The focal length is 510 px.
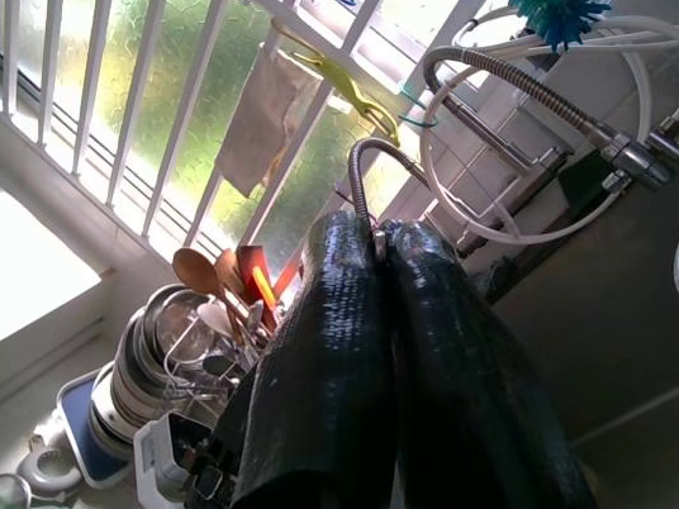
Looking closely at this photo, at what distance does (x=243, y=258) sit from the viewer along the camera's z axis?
32.12 inches

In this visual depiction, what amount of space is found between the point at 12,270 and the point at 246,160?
18.85 inches

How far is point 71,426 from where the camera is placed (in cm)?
90.7

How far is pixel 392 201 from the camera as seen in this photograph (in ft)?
2.646

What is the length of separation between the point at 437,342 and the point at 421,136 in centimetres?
56.8

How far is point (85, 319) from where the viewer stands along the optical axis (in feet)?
3.337

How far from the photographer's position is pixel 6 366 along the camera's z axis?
2.924ft

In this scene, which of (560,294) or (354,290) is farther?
(560,294)

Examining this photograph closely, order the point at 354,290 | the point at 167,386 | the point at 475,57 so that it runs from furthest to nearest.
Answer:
the point at 167,386 → the point at 475,57 → the point at 354,290

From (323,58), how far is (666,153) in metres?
0.455

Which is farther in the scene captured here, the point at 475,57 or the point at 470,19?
the point at 470,19

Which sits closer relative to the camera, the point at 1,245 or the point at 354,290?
the point at 354,290

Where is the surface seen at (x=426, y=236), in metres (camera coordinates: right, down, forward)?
(0.015, -0.003, 0.086)

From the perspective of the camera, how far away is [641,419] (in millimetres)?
586

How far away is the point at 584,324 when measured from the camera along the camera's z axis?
575mm

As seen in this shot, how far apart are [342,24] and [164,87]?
42.4 centimetres

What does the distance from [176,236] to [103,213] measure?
0.148 m

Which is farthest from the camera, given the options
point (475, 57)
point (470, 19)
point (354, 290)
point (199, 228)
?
point (199, 228)

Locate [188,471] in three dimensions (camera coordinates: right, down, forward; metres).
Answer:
(-0.076, 0.110, 0.260)

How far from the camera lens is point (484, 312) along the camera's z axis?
0.068 metres

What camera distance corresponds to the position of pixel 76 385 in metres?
0.942

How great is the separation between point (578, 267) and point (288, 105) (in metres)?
0.469

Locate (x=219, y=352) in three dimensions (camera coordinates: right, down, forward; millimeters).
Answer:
(-192, 157, 822)
